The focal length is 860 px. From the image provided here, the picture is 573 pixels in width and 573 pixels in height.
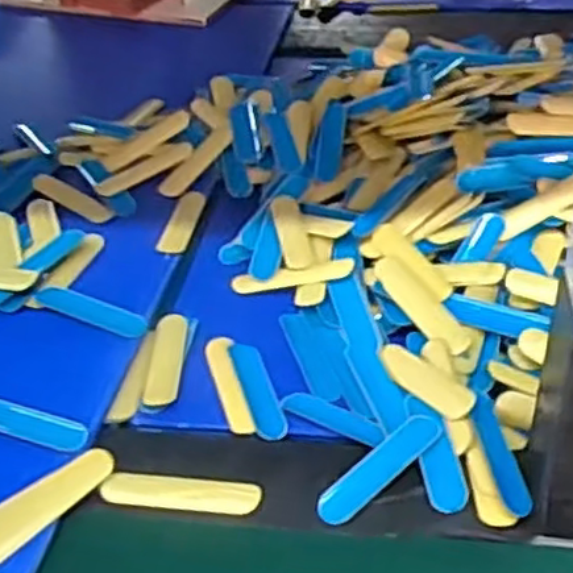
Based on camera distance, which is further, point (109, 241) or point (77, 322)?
point (109, 241)

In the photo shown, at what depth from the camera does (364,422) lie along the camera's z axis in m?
0.36

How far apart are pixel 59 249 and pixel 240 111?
159mm

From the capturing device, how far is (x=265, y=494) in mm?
340

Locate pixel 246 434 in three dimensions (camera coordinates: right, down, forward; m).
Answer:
(-0.017, 0.063, 0.371)

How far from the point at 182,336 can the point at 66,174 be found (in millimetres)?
166

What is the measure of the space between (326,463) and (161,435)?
0.07m

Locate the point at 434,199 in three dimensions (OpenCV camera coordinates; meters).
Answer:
(0.078, -0.046, 0.457)

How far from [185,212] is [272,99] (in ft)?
0.36

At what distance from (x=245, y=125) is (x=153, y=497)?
273 mm

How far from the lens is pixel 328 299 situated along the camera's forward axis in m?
0.43

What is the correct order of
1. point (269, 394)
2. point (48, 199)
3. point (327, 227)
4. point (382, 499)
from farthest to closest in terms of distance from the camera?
1. point (48, 199)
2. point (327, 227)
3. point (269, 394)
4. point (382, 499)

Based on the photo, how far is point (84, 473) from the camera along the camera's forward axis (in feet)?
1.13

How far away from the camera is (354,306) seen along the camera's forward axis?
42.1cm

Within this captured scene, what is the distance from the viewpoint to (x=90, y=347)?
419mm

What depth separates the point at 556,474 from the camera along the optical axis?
29.4 centimetres

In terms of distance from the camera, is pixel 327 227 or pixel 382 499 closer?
pixel 382 499

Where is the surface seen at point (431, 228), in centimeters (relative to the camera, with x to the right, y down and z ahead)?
(7.4, -3.0, 44.0)

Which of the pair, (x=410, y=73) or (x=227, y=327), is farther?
(x=410, y=73)

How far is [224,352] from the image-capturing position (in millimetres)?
410

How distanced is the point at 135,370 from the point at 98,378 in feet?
0.06

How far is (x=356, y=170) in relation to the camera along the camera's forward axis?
513 mm

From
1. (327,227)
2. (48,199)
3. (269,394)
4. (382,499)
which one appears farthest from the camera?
(48,199)
